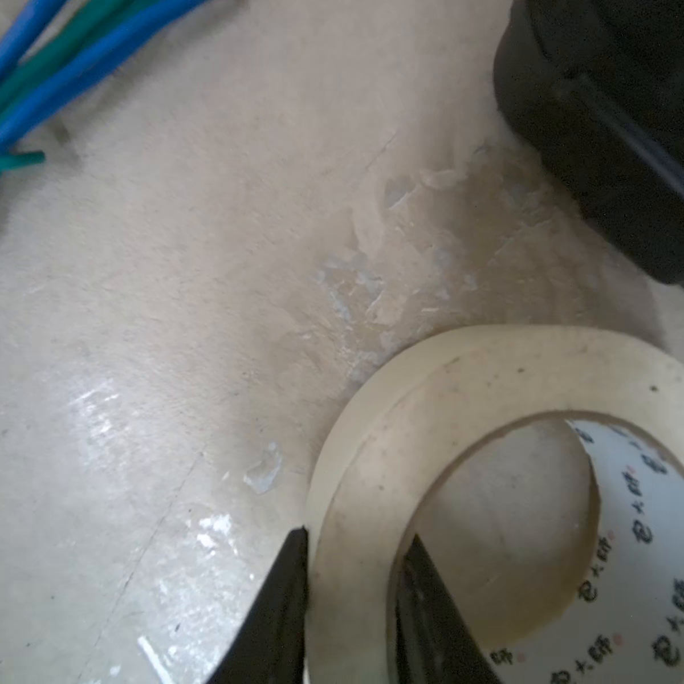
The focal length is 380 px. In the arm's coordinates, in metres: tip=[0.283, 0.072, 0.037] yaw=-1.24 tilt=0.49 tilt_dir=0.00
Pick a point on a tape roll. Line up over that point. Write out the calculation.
Tape roll: pixel (476, 381)
Where the gripper would land: (356, 552)
Gap right in the image ≈ 0.024 m
Gap up in the image ≈ 0.042 m
Image right, in the arm's axes = (cos(yaw), sin(yaw)) = (cos(-1.24), sin(-1.24)) = (0.325, -0.946)
Image up, in the arm's axes = (-sin(yaw), cos(yaw)) = (0.946, 0.325)
Move = gap right × image right + gap up × image up = 0.024 × (0.325, -0.946) + 0.042 × (0.946, 0.325) = (0.048, -0.009) m
New position = tip + move = (0.283, 0.072) + (0.048, -0.009) = (0.331, 0.063) m
Length of the move = √(0.048² + (-0.009)²) = 0.049 m
Lined up already (within 0.02 m)? 0.049 ≥ 0.02, so no
